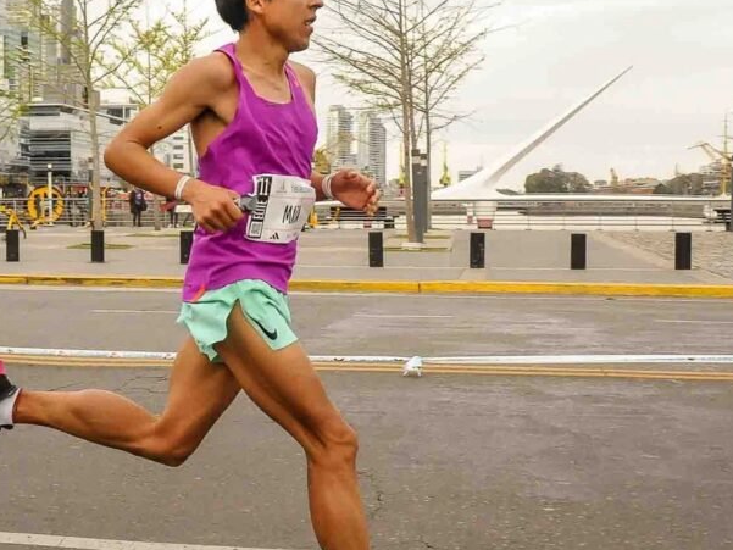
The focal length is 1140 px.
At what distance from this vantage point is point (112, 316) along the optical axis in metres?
11.8

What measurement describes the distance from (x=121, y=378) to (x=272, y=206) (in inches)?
185

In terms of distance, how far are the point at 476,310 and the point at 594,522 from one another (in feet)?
27.6

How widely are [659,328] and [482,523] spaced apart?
6.99 meters

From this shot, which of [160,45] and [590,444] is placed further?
[160,45]

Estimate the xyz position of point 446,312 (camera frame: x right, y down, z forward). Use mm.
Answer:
(873, 411, 12429)

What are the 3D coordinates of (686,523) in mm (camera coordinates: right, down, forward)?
(1203, 938, 4348)

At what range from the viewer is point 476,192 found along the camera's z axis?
78.1 meters

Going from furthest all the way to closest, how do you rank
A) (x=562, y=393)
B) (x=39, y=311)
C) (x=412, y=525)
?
1. (x=39, y=311)
2. (x=562, y=393)
3. (x=412, y=525)

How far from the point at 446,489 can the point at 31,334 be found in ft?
20.5

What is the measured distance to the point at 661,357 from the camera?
316 inches

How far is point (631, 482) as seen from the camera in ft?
16.3

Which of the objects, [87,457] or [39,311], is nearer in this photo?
[87,457]

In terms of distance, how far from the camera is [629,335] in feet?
33.8

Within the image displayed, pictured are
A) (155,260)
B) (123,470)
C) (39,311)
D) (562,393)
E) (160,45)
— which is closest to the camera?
(123,470)

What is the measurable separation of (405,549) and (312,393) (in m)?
1.25

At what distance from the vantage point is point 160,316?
11.9 metres

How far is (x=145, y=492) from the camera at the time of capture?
15.5 feet

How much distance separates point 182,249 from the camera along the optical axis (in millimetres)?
19392

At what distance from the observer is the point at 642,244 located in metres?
27.7

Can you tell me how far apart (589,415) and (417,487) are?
190 centimetres

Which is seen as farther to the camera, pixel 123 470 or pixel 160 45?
pixel 160 45

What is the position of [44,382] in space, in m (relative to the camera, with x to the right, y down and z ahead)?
(-2.09, 0.70, 7.32)
